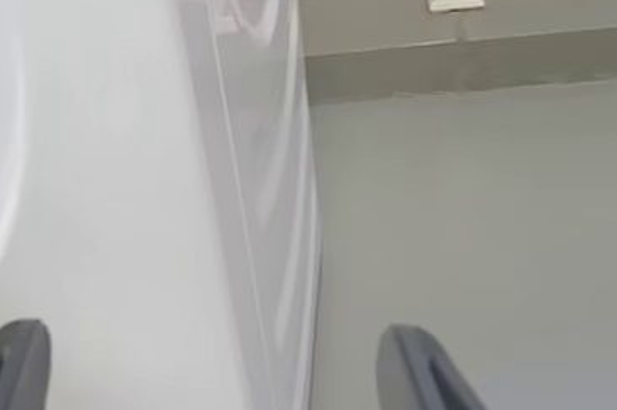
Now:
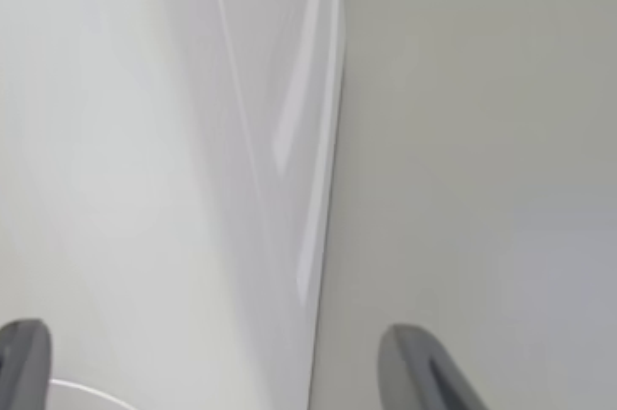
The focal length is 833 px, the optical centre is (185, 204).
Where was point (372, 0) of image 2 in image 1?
[345, 207]
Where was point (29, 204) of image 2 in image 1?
[120, 361]
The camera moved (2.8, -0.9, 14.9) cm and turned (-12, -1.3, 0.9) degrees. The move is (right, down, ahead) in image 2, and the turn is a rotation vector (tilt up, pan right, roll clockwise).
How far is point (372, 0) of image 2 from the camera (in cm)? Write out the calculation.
Same point in image 1: (345, 207)
Lens distortion: small
With the camera's turn undone = (345, 207) rotated by (12, 1.3, -0.9) degrees = (367, 27)
Parallax in y = 27 - 0 = 27 px
Pixels from centre = 27 - 204 = -177 px
Depth = (focal length * move down - pixels from centre * move ahead) / parallax = (833 * (-0.9) - (-177) * 14.9) / 27 = (-749.7 - (-2637.3)) / 27 = 1887.6 / 27 = 69.9 cm
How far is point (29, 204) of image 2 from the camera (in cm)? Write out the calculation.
Same point in image 1: (120, 361)
Lens distortion: small
With the camera's turn undone = (120, 361) rotated by (12, 1.3, -0.9) degrees = (141, 185)
Parallax in x = 141 - 29 = 112 px
Pixels from centre = 141 - 185 = -44 px
Depth = (focal length * move right - pixels from centre * move ahead) / parallax = (833 * 2.8 - (-44) * 14.9) / 112 = (2332.4 - (-655.6)) / 112 = 2988 / 112 = 26.7 cm
